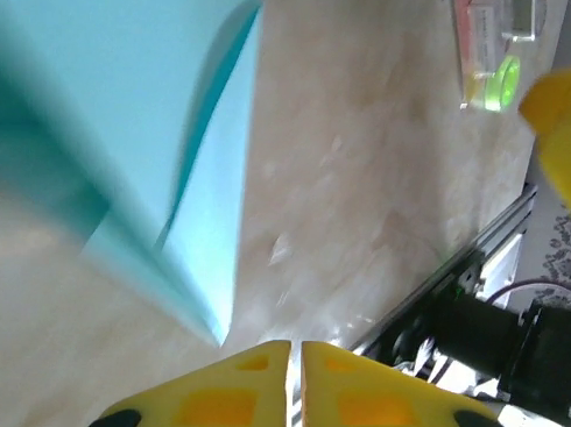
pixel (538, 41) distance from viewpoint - 43.6cm
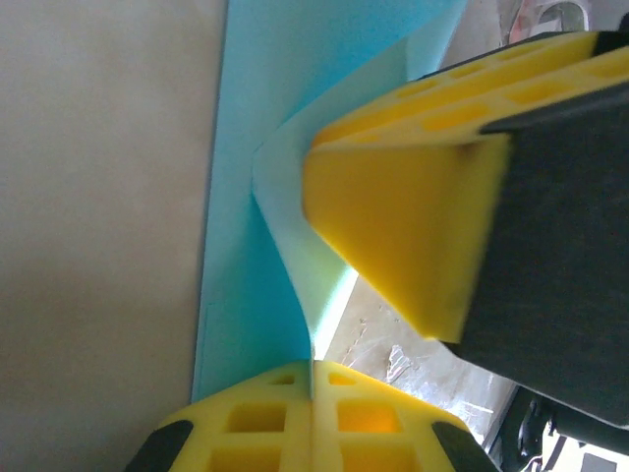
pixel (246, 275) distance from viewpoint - 8.5cm
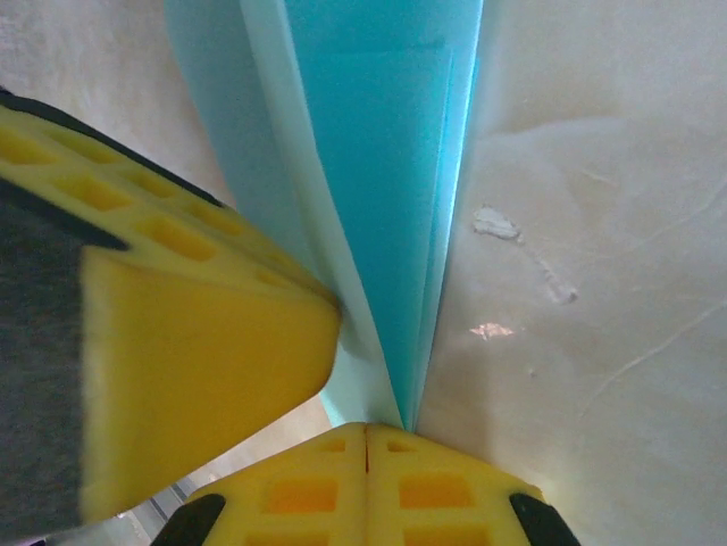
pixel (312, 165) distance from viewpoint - 9.0cm
